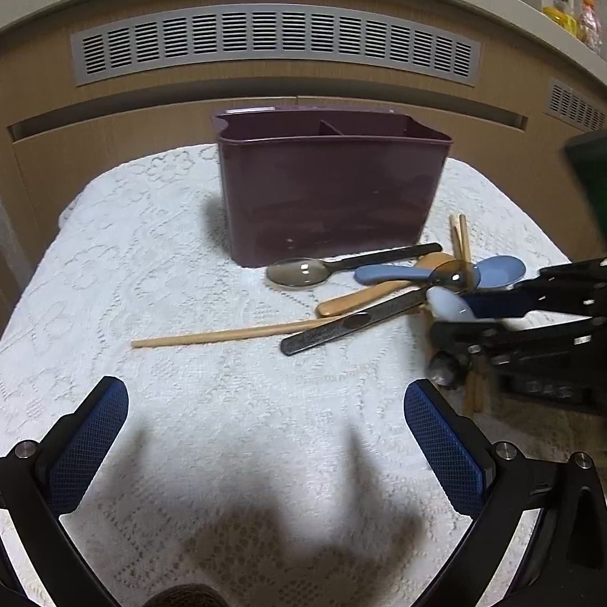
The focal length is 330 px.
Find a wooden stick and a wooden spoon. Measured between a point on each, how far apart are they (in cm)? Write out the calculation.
Wooden stick: at (277, 329), depth ~ 20.9 cm
Wooden spoon: at (332, 308), depth ~ 22.0 cm
Difference in the image plane ~ 4.1 cm
Depth difference = 22.0 - 20.9 = 1.1 cm
Distance = sqrt(difference in the image plane**2 + depth difference**2) = sqrt(4.1**2 + 1.1**2) = 4.2 cm
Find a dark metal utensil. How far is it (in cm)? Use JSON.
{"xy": [459, 276], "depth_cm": 21.8}
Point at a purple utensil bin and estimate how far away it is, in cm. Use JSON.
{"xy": [315, 181], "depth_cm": 21.5}
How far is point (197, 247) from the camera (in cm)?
27.8
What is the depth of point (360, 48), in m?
0.341
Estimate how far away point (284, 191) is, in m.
0.216
